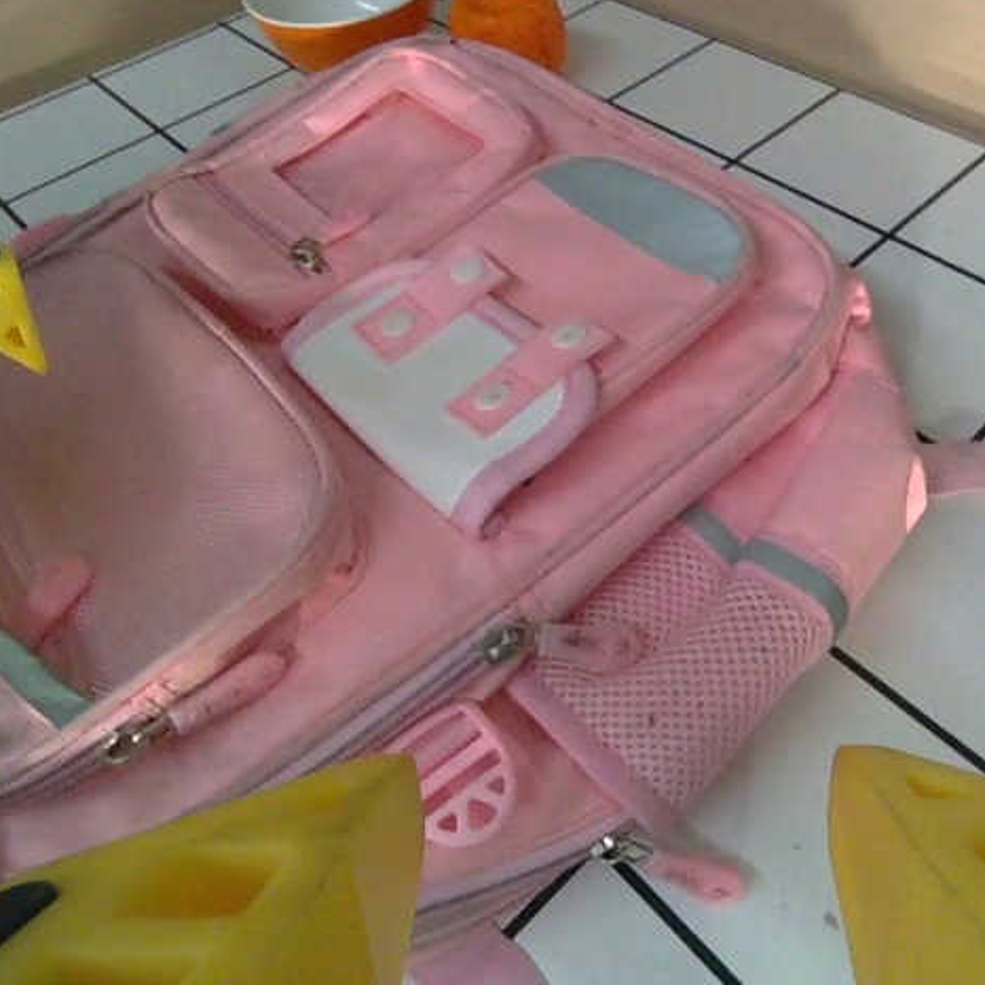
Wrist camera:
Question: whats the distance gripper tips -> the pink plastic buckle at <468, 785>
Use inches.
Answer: Approx. 5.4 inches.

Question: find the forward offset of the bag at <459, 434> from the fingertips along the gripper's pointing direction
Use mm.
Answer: Approx. 174 millimeters.

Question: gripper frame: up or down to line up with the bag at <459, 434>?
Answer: Down.

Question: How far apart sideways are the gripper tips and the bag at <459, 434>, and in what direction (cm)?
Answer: Left: 4.7 centimeters.

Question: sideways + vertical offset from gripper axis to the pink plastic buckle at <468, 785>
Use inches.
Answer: Left: 1.5 inches; down: 3.8 inches.

